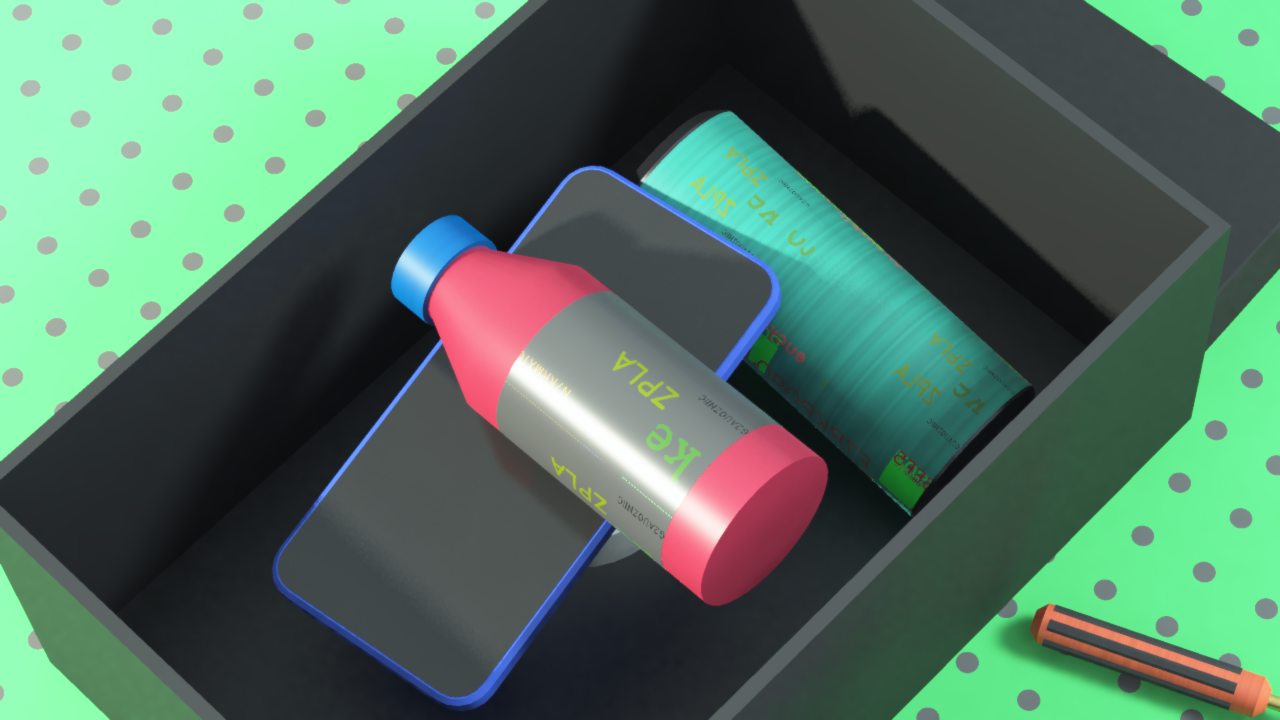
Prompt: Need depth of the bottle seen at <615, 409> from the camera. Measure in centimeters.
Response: 95.0 cm

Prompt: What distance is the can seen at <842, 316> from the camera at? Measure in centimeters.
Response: 102.3 cm

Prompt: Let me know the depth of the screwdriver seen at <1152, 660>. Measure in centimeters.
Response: 103.1 cm

